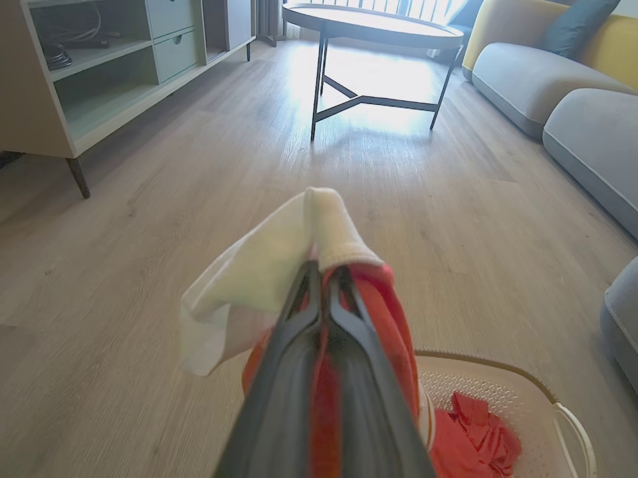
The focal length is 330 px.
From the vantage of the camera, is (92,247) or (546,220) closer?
(92,247)

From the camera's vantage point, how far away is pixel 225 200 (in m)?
1.058

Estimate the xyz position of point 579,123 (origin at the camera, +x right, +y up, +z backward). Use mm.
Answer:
(1136, 508, -1327)

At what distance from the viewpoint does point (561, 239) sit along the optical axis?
1.041 m

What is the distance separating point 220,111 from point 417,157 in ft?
3.253

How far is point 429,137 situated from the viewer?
1.612 meters

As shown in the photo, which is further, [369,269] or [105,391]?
[105,391]

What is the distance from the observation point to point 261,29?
315.9 centimetres

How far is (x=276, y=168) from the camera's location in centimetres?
124.7

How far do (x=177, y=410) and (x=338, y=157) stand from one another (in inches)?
42.00

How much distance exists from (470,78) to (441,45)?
171.2 centimetres

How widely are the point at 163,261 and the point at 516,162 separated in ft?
5.053

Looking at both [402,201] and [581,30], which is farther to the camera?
[581,30]

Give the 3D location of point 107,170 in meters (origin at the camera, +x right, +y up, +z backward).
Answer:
(-0.737, 0.238, -1.144)

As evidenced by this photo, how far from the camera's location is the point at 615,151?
3.690ft

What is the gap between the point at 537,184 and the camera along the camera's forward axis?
4.337ft

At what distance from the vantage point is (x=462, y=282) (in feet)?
2.818

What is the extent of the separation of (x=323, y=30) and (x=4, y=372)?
4.326ft

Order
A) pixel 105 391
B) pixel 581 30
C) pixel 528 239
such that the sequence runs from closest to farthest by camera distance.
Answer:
pixel 105 391, pixel 528 239, pixel 581 30

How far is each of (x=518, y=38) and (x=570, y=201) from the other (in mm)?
1911

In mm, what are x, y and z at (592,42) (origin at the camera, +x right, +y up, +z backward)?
(1813, 1310, -1962)

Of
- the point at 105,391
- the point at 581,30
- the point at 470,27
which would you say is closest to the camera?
the point at 105,391

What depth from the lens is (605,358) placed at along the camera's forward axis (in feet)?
2.314
